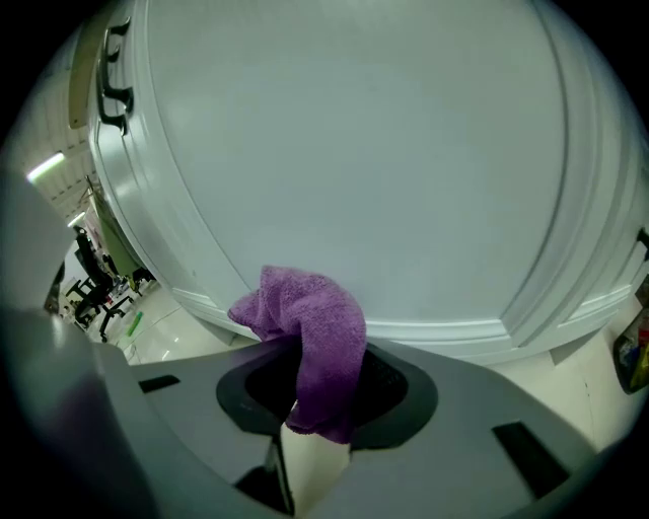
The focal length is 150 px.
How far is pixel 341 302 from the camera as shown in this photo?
0.083 meters

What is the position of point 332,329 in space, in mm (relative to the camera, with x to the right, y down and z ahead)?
(2, 37, 76)

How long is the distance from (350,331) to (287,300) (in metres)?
0.041

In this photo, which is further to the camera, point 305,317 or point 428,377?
point 305,317

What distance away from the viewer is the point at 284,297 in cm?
9.0

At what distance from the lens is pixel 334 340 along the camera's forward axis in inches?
2.95

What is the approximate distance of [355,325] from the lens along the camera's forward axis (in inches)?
3.10

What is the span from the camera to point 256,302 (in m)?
0.102

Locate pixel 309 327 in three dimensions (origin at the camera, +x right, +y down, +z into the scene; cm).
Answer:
(-0.9, 3.6, 7.7)

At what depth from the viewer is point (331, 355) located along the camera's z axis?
0.074 m

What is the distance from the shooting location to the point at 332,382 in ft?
0.235

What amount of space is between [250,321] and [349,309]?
70mm

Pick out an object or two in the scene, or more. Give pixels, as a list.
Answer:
- flat panel (355, 152)
- raised moulding (446, 329)

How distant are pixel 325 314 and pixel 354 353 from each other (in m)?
0.027

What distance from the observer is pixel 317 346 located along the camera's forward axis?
76 millimetres

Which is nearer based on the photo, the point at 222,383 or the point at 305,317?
the point at 222,383
